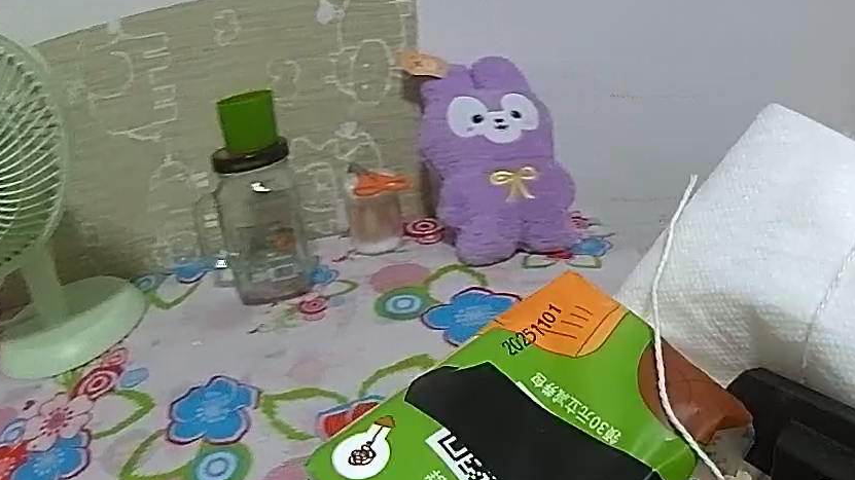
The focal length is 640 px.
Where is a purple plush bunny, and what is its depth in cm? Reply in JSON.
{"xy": [486, 134], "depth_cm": 58.7}
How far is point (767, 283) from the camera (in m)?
0.11
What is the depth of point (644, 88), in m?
0.73
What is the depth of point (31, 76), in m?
0.34
